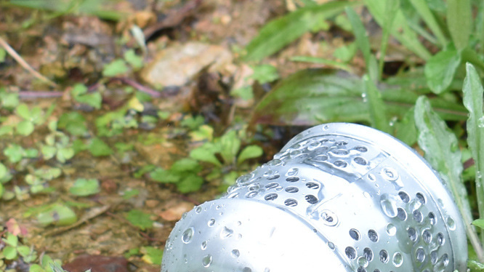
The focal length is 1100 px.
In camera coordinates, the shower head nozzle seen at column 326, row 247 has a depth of 27.8 cm.
